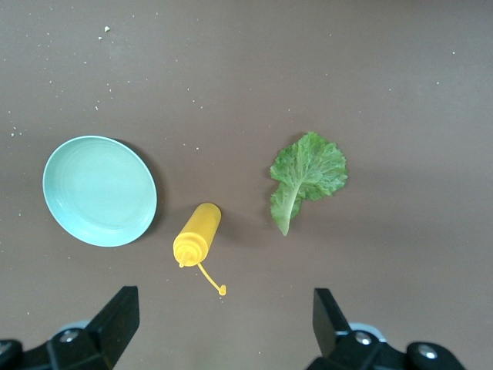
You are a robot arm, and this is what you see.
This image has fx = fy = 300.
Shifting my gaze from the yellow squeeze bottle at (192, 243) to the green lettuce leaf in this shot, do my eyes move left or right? right
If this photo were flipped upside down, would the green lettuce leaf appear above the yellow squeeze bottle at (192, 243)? no
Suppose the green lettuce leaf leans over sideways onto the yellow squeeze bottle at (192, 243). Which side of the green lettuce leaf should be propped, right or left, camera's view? left
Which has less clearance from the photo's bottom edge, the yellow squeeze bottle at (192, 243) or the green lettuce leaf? the yellow squeeze bottle
